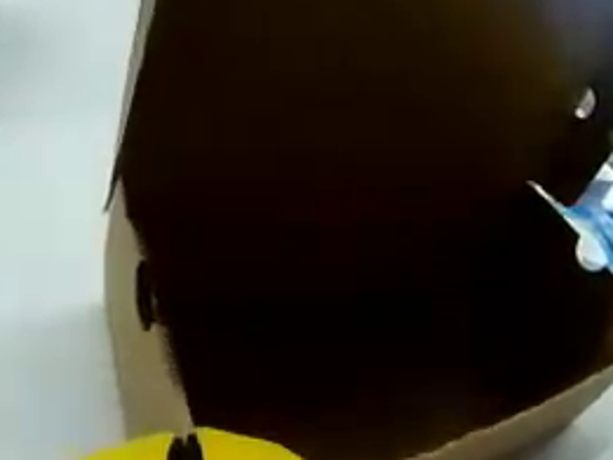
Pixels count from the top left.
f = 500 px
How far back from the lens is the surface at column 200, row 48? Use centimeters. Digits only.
17.8
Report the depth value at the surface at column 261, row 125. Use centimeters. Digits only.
21.0
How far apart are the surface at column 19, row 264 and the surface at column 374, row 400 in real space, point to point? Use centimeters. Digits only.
21.6
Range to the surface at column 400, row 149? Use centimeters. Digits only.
25.1
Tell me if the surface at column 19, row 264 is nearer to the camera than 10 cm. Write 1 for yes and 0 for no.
0
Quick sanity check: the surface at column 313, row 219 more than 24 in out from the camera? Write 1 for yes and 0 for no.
0
